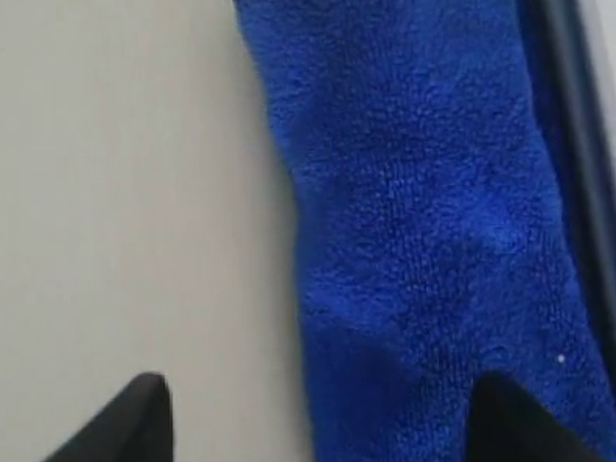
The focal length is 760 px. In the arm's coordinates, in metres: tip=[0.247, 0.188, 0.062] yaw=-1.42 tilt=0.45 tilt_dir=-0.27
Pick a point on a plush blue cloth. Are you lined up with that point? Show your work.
Plush blue cloth: pixel (434, 271)
Where the gripper would land: (262, 365)
Offset right in the image ~ 0.029 m
Offset up in the image ~ 0.025 m
Image right, in the arm's axes = (cos(yaw), sin(yaw)) = (cos(-1.42), sin(-1.42)) = (0.150, -0.989)
Image up, in the arm's axes = (-sin(yaw), cos(yaw)) = (0.989, 0.150)
Move = offset right * image right + offset up * image up = 0.029 * (0.150, -0.989) + 0.025 * (0.989, 0.150) = (0.029, -0.025) m
New position = tip + move = (0.247, 0.188) + (0.029, -0.025) = (0.276, 0.163) m
Distance to move = sqrt(0.029**2 + (-0.025)**2) = 0.038 m
Lined up (within 0.02 m)? 0.038 >= 0.02, so no
